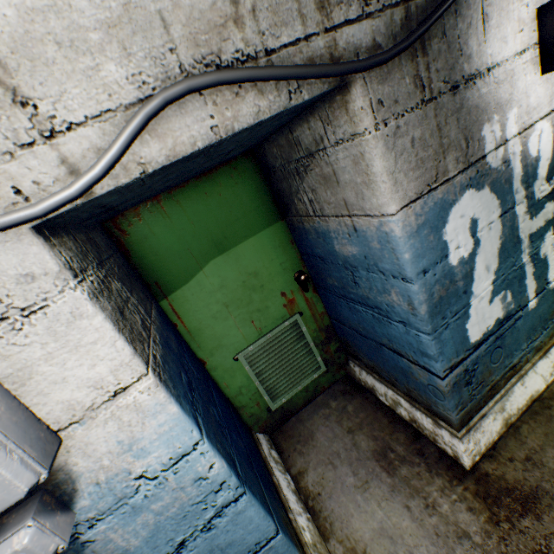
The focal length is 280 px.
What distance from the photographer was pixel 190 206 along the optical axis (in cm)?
181

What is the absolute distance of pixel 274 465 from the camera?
2.06m

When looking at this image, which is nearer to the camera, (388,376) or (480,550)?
(480,550)

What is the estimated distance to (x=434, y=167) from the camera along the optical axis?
1188 mm

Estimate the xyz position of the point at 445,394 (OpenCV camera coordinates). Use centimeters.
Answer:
(94, 66, 155)

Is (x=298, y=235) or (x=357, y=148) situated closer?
(x=357, y=148)

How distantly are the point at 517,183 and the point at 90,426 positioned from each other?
6.95 ft

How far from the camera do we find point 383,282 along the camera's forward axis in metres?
1.47

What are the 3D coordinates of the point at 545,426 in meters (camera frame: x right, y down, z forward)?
(1.60, 0.89, 1.65)

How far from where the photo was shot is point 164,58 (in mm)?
714

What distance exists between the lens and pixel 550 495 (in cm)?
140

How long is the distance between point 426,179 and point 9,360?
155cm

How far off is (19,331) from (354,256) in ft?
4.69

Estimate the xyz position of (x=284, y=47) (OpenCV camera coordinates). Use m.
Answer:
(0.02, -0.69, 0.84)

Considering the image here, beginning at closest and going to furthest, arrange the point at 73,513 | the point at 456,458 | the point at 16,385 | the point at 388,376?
the point at 16,385, the point at 73,513, the point at 456,458, the point at 388,376

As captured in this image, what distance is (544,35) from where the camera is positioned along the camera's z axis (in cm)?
125

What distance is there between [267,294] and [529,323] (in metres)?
1.72

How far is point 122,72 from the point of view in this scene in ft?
2.25

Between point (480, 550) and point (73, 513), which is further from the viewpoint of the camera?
point (480, 550)

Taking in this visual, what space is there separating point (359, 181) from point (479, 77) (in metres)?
0.67

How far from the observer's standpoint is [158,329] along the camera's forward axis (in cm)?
139

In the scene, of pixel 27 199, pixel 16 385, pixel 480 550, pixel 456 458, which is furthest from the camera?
pixel 456 458

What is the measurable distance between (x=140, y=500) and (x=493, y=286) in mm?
1895
